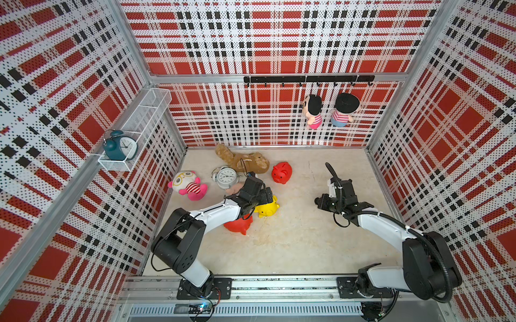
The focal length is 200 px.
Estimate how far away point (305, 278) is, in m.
0.78
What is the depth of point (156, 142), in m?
0.99
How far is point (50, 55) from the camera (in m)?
0.52
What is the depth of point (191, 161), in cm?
118.2
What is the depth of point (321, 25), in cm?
76.8
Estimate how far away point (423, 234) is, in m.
0.47
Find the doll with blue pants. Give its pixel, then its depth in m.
(346, 104), 0.941 m
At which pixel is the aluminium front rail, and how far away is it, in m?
(285, 297), 0.742 m
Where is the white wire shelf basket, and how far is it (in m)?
(140, 125), 0.802 m
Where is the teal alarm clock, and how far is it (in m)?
(118, 147), 0.622 m
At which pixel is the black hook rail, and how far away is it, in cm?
(352, 79), 90.3 cm
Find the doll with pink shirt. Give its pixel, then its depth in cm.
(312, 104), 98.6 cm
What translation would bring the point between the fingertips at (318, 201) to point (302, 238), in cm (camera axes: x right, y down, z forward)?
-7.8, 15.7, -3.3
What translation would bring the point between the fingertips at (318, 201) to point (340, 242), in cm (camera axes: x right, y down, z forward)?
8.8, 16.9, -4.6
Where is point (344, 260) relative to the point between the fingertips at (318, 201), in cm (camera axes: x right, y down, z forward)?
8.6, 23.1, -8.8
